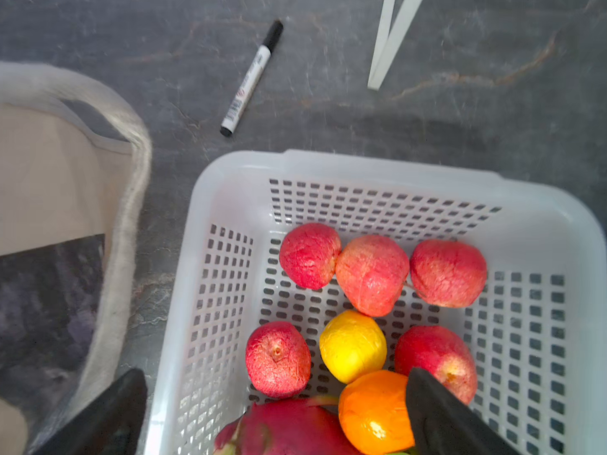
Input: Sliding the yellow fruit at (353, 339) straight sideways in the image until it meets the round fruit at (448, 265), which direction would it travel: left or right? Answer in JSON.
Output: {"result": "right"}
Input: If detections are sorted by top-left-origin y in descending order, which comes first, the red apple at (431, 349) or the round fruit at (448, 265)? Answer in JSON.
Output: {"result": "the red apple"}
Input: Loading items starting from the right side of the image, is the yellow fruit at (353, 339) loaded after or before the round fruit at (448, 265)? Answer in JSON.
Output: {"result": "after"}
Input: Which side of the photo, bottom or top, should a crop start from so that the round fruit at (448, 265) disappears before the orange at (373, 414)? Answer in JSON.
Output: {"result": "top"}
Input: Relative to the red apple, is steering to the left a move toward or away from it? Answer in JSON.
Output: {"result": "away from"}
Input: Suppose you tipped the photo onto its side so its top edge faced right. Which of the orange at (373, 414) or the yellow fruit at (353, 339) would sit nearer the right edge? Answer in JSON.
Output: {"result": "the yellow fruit"}
